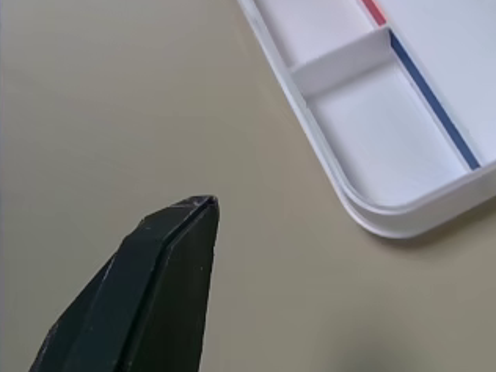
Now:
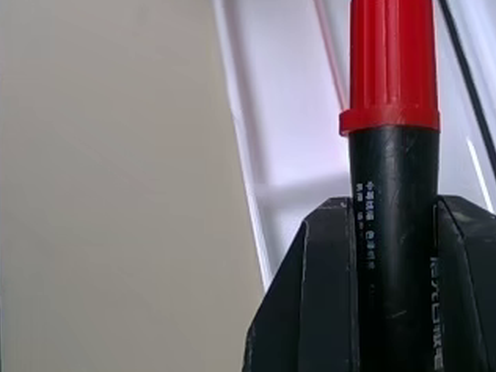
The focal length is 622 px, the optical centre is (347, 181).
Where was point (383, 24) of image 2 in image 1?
out of view
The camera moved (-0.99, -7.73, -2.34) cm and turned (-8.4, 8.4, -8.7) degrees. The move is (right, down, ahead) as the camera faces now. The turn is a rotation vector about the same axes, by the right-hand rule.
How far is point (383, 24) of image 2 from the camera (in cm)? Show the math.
Match in image 1: out of view, so can't triangulate
Depth ≈ 12.2 cm
